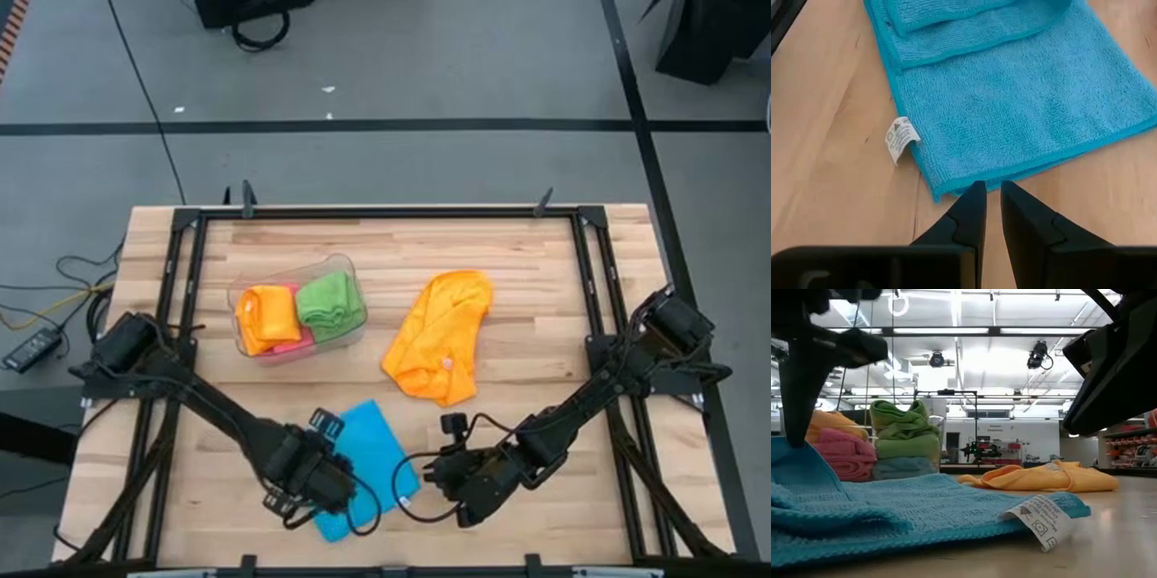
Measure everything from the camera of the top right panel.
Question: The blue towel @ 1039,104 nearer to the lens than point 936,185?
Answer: No.

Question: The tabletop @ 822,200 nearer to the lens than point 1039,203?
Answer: No.

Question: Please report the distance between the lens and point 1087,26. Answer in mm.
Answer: Around 233 mm.

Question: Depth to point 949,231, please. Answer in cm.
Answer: Around 6.5 cm.

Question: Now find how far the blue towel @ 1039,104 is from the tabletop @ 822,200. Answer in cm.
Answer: Around 15.5 cm.

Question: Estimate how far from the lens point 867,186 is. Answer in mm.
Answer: Around 156 mm.

